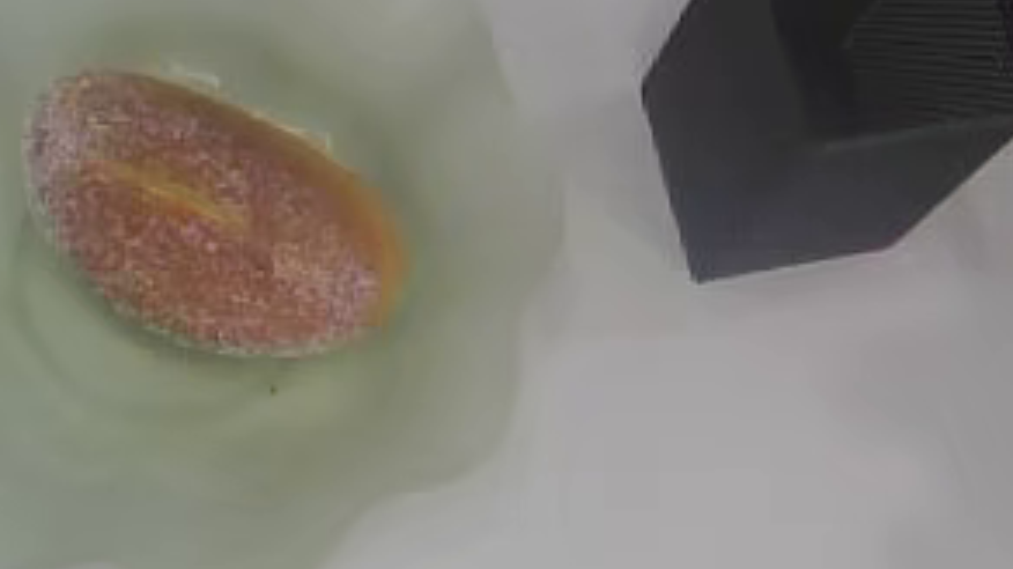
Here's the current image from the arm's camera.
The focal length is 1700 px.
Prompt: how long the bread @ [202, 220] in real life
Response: 114mm

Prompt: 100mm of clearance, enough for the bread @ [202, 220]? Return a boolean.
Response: true

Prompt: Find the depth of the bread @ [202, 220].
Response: 459mm

